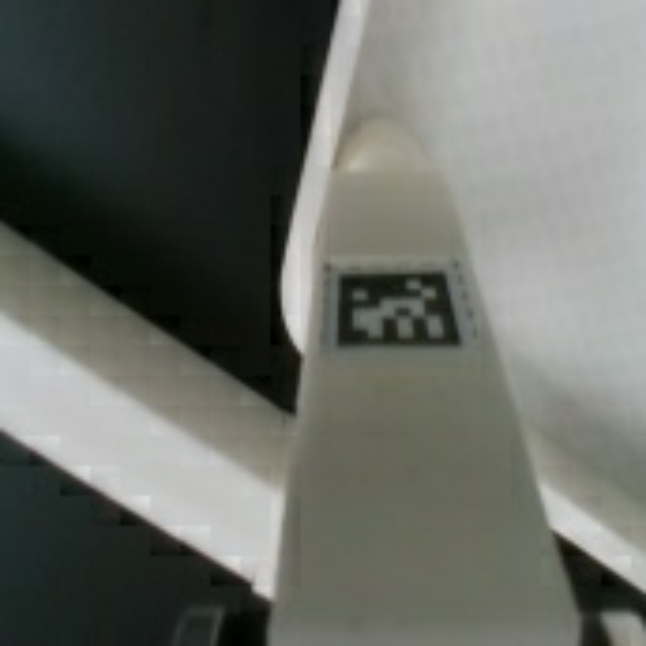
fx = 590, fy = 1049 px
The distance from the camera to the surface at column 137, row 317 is 20 centimetres.
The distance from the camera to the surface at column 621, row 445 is 21 centimetres.
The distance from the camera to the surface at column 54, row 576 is 23 centimetres.
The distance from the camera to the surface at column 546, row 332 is 20 centimetres.
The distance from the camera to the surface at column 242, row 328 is 20 centimetres.
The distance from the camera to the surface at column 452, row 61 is 18 centimetres.
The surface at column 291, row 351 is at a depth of 21 centimetres.
